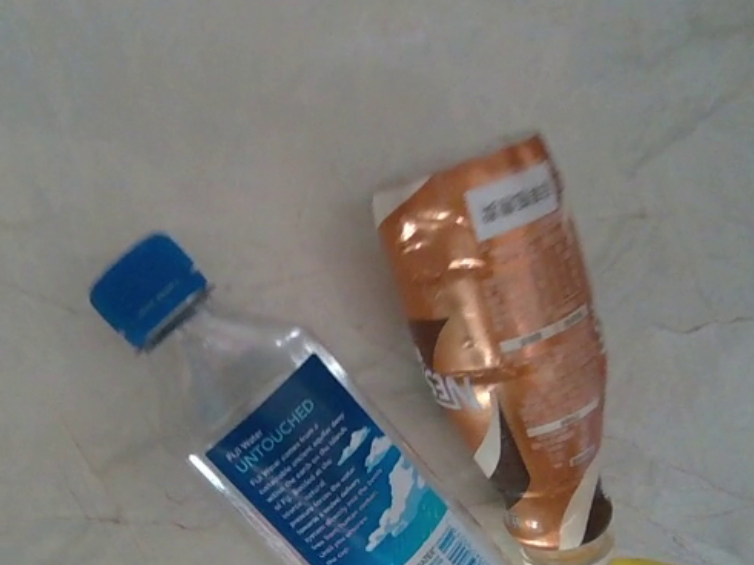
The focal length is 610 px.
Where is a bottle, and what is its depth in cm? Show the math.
Location: (320, 481)
Endpoints: (235, 518), (369, 403)
Apparent size = sqrt((369 - 235)**2 + (518 - 403)**2) = 177 px
Real size ~ 4.9 cm
Distance = focal length * real size / apparent size = 610 * 4.9 / 177 = 16.9 cm
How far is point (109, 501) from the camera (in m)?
0.204
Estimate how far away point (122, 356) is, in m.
0.203
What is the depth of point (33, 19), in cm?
19.3
